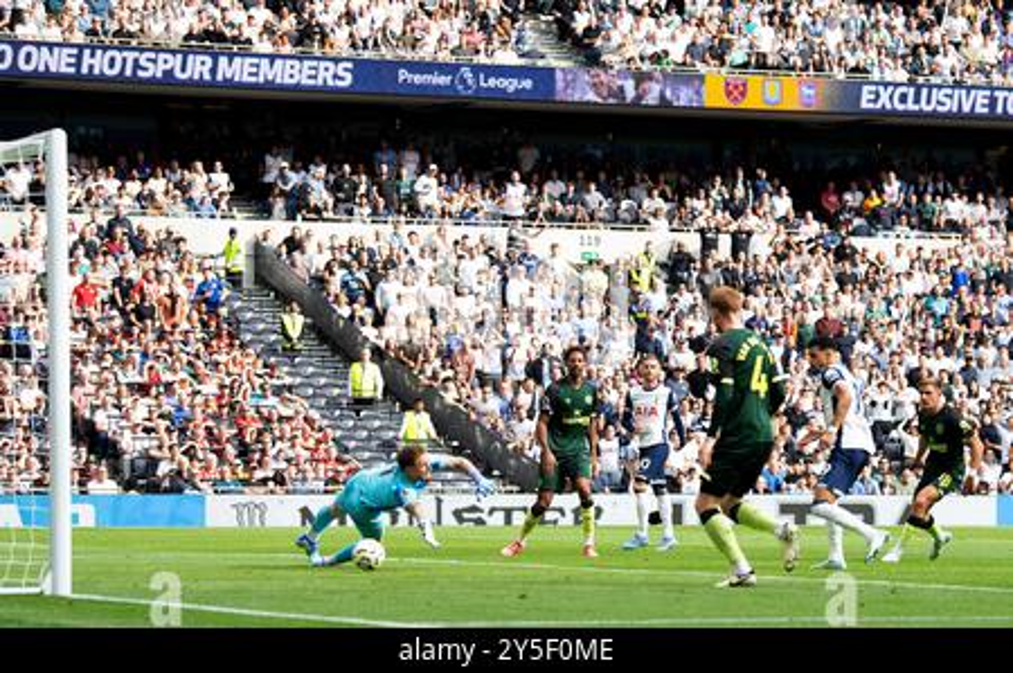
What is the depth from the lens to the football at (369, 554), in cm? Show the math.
Edges: (352, 554), (386, 554)
Real size across the view ≈ 29.4 cm
Apparent size = 386 − 352 = 34 px
Focal length ≈ 2380 px
Distance = focal length × real size ÷ apparent size = 2380 × 29.4 ÷ 34 = 2058.0 cm
